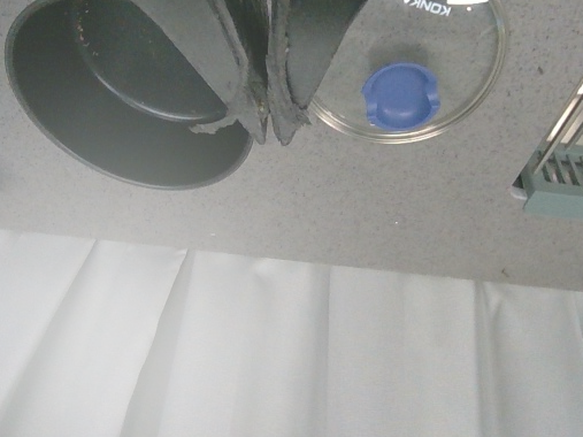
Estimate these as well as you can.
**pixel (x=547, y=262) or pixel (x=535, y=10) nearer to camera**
pixel (x=535, y=10)

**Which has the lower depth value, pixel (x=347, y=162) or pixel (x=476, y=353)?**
pixel (x=347, y=162)

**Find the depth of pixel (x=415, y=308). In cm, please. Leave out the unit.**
59.9

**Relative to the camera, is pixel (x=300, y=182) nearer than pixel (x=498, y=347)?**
yes

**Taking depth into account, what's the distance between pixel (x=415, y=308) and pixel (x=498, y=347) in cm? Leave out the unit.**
11.8

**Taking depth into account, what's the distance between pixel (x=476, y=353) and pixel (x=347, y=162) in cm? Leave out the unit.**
30.4

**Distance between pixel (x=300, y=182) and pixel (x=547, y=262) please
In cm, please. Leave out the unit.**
35.2

